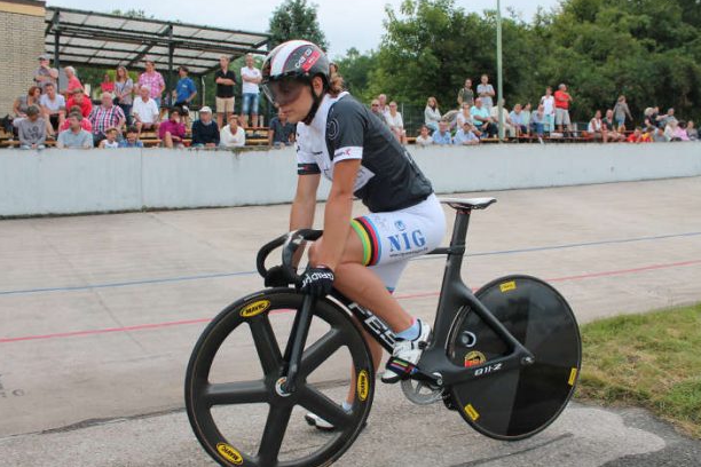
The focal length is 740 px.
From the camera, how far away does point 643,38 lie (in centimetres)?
5215

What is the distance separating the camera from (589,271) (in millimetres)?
8276

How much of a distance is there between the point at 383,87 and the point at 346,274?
4270 centimetres

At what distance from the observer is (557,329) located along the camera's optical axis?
11.6 feet

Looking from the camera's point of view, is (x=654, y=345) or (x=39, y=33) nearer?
(x=654, y=345)

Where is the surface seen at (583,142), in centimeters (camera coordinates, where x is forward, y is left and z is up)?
(1946, -612, 239)

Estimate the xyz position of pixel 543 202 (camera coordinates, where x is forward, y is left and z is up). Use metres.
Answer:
(14.76, -3.85, 0.63)

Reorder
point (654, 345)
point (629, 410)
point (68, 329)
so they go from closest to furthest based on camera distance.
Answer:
point (629, 410)
point (654, 345)
point (68, 329)

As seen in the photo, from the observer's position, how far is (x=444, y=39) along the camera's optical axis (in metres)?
39.4

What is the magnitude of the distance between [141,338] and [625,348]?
343 cm

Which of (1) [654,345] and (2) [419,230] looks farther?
(1) [654,345]

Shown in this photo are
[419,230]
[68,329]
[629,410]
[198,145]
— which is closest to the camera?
[419,230]

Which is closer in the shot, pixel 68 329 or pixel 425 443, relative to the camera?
pixel 425 443

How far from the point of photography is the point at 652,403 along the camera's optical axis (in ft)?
12.6

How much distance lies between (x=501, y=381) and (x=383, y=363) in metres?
1.44

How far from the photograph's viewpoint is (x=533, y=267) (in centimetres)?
859

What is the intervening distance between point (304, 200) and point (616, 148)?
16941mm

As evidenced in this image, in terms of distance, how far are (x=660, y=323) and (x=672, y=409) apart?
69.5 inches

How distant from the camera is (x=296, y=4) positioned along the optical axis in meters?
36.2

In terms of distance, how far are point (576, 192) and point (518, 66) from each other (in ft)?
69.1

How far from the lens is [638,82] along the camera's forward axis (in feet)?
136

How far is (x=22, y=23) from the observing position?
19.9m

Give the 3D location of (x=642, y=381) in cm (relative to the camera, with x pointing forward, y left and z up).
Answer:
(410, -162, -82)
